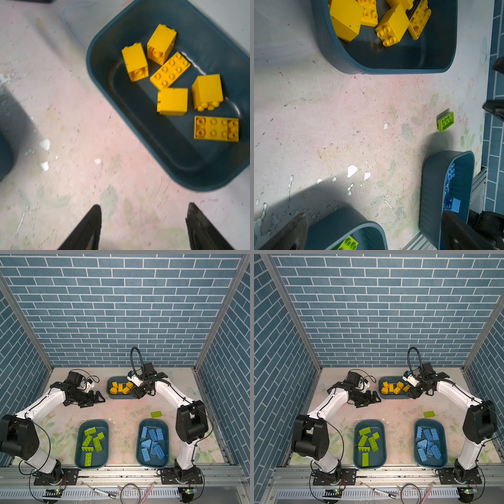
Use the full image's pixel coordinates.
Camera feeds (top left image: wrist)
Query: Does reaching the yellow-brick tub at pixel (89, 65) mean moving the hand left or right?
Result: left
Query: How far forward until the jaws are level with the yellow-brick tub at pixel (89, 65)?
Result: ~0.147 m
